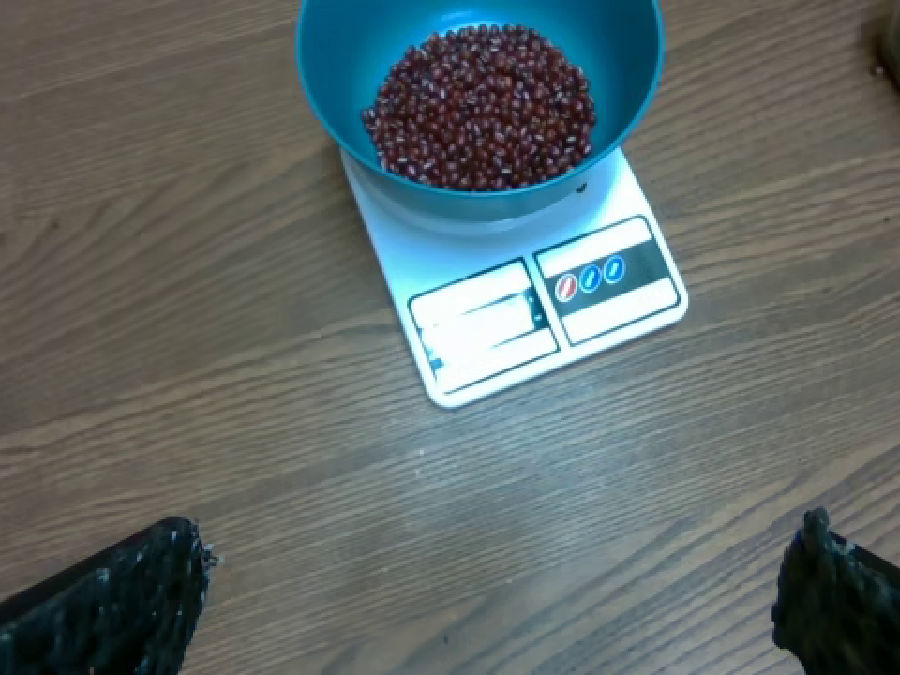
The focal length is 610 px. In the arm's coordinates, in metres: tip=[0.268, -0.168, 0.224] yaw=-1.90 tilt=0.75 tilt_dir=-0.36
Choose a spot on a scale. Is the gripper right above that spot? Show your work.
Scale: pixel (527, 291)
Spot straight below the gripper: (485, 531)
Error right in the picture ≈ 0.020 m
Error up in the picture ≈ 0.124 m
Picture right, in the arm's axes = (cos(yaw), sin(yaw)) = (cos(-1.90), sin(-1.90)) = (-0.323, -0.946)
Picture up, in the arm's axes = (-sin(yaw), cos(yaw)) = (0.946, -0.323)
Move = error right × picture right + error up × picture up = 0.020 × (-0.323, -0.946) + 0.124 × (0.946, -0.323) = (0.111, -0.059) m
New position = tip + move = (0.268, -0.168) + (0.111, -0.059) = (0.379, -0.227) m
Distance to move = √(0.111² + (-0.059)²) = 0.126 m
Lined up (within 0.02 m)? 0.126 ≥ 0.02, so no
